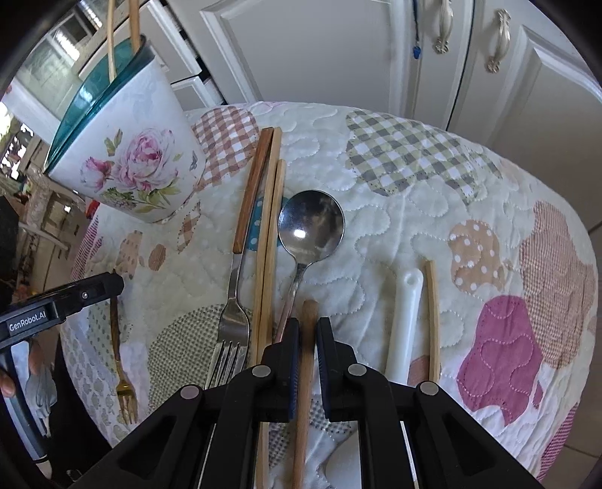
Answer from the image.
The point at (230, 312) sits 13.7 centimeters from the camera.
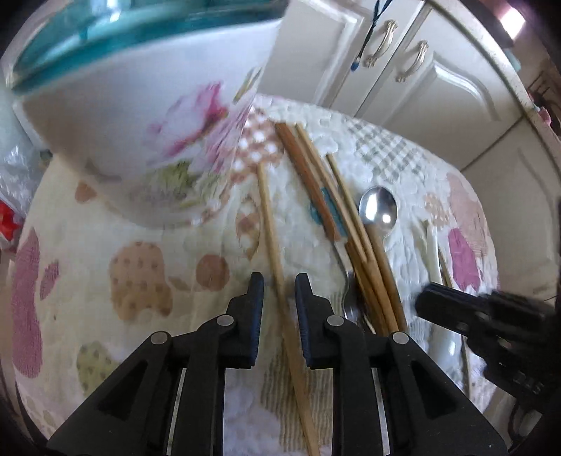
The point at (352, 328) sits 7.3 centimeters from the camera.
